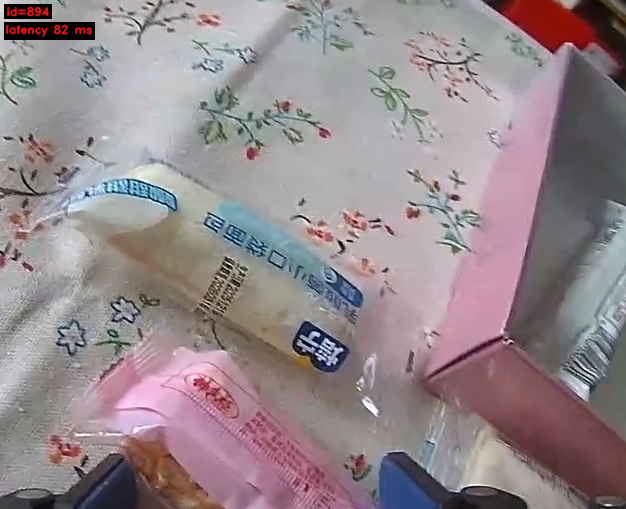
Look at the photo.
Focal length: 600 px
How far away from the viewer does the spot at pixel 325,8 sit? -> 277 mm
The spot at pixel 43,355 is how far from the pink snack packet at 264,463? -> 71 mm
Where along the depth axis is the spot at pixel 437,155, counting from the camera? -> 257 mm
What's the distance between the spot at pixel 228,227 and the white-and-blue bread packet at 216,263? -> 12 mm
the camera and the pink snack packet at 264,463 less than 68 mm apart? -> no
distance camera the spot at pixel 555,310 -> 203 mm
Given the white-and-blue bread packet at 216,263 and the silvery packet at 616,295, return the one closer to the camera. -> the white-and-blue bread packet
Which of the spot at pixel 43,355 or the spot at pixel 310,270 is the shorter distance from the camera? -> the spot at pixel 43,355
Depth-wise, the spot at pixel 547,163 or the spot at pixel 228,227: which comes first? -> the spot at pixel 228,227
